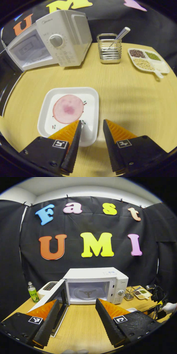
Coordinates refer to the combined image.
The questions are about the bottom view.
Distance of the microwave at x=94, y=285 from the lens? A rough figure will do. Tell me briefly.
Roughly 65 centimetres.

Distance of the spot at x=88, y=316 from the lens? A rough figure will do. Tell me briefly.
Roughly 37 centimetres.

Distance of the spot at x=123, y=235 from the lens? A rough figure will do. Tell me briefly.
Roughly 76 centimetres.

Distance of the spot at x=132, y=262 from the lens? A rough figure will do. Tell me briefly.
Roughly 79 centimetres.

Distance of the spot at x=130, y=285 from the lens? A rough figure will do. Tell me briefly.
Roughly 83 centimetres.

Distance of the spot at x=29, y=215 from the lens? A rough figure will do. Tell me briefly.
Roughly 55 centimetres.

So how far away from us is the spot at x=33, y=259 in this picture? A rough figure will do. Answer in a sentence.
The depth is 66 centimetres.

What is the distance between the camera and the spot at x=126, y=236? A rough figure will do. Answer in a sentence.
I'd say 76 centimetres.

